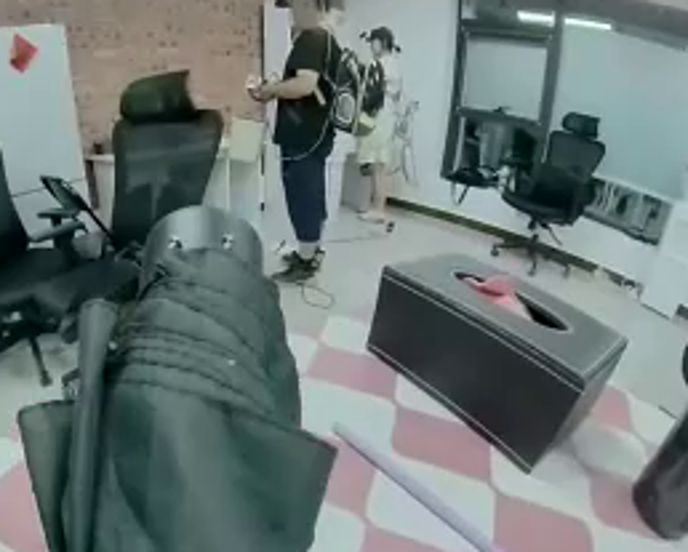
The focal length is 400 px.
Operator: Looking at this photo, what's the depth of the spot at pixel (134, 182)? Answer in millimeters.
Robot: Depth: 1443mm.
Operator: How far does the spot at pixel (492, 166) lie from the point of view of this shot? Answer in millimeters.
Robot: Somewhere near 4387mm.
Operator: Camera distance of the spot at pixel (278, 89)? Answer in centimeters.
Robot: About 211.5cm from the camera.
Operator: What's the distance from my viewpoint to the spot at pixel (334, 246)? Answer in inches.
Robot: 134.8in.
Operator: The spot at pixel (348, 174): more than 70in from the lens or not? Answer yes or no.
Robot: yes
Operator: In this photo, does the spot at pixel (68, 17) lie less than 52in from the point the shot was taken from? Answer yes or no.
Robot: no
